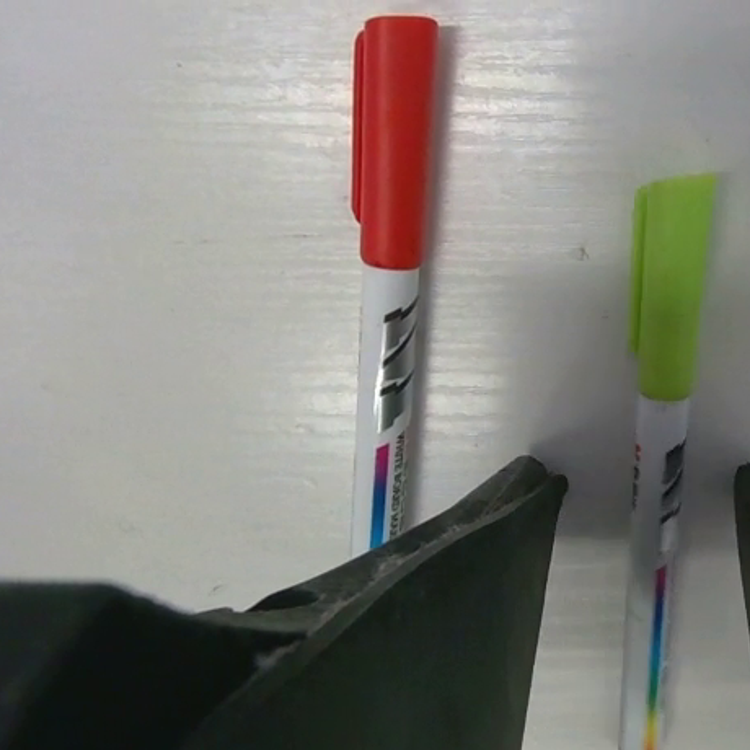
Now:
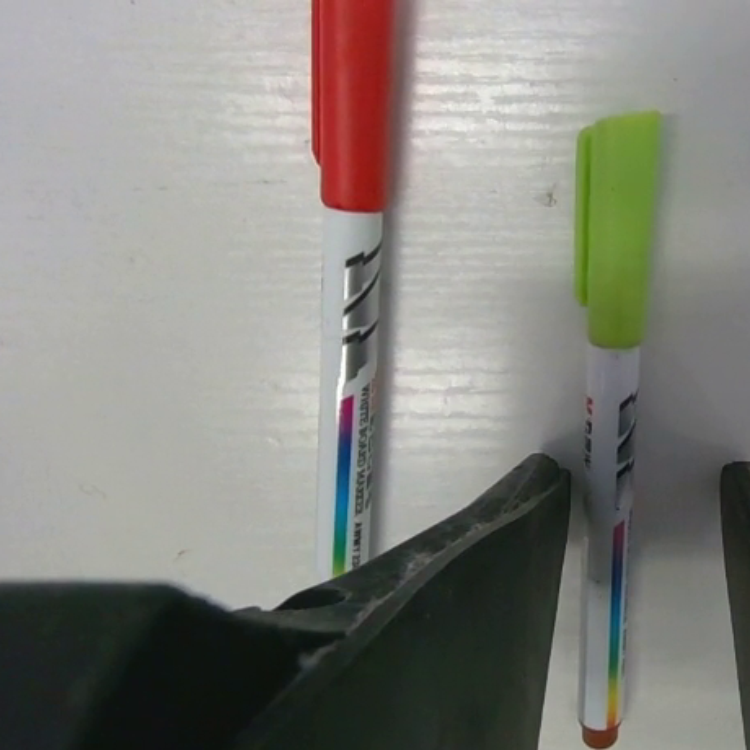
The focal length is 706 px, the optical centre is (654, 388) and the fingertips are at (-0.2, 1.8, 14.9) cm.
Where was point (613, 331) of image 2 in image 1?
[662, 384]
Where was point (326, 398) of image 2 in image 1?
[363, 445]
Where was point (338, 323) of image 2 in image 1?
[376, 375]
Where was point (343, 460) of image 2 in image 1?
[377, 506]
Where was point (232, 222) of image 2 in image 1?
[270, 274]
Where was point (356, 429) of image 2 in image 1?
[391, 475]
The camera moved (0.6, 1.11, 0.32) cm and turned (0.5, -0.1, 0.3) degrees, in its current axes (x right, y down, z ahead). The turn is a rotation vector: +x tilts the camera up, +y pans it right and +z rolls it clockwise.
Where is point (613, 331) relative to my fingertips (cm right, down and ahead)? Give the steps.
Same point in image 1: (662, 384)
Lens distortion: small
With the camera's turn undone = (662, 384) rotated by (-0.5, 0.1, -0.3) degrees = (663, 390)
Shift in y = 390 - 331 = 59 px
Pixels from centre = 390 - 388 = 2 px
Depth = (focal length * move down - pixels from centre * move ahead) / shift = (706 * 1.11 - 2 * 0.32) / 59 = (783.66 - 0.64) / 59 = 783.02 / 59 = 13.3 cm
Right of the camera = (x - centre x) * depth / focal length = (613 - 654) * 13.3 / 706 = -0.8 cm
Down from the camera = (y - centre y) * depth / focal length = (331 - 388) * 13.3 / 706 = -1.1 cm
From the fingertips = (right, down, depth) - fingertips = (-0.8, -1.1, 13.3) - (-0.2, 1.8, 14.9) = (-0.6, -2.9, -1.6) cm
Between the fingers? no
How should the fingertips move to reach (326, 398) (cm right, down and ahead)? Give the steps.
Same point in image 1: (363, 445)
Lens distortion: small
With the camera's turn undone = (363, 445) rotated by (-0.5, 0.1, -0.3) degrees = (365, 453)
Shift in y = 453 - 398 = 55 px
Pixels from centre = 453 - 388 = 65 px
Depth = (focal length * move down - pixels from centre * move ahead) / shift = (706 * 1.11 - 65 * 0.32) / 55 = (783.66 - 20.8) / 55 = 762.86 / 55 = 13.9 cm
Right of the camera = (x - centre x) * depth / focal length = (326 - 654) * 13.9 / 706 = -6.5 cm
Down from the camera = (y - centre y) * depth / focal length = (398 - 388) * 13.9 / 706 = 0.2 cm
From the fingertips = (right, down, depth) - fingertips = (-6.5, 0.2, 13.9) - (-0.2, 1.8, 14.9) = (-6.3, -1.6, -1.0) cm
Between the fingers? no
